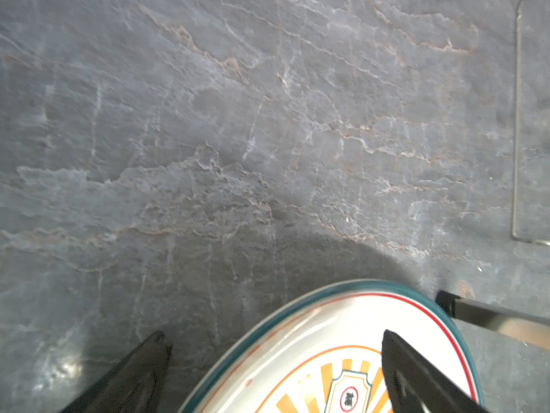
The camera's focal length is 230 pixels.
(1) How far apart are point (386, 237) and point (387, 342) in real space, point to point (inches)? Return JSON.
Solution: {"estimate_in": 2.8}
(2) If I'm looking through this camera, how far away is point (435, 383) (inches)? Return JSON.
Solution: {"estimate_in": 2.5}
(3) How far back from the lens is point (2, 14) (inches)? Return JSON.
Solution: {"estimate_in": 3.2}
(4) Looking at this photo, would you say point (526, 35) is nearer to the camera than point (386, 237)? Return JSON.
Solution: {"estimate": false}
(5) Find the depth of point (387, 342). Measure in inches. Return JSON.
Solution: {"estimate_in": 3.5}
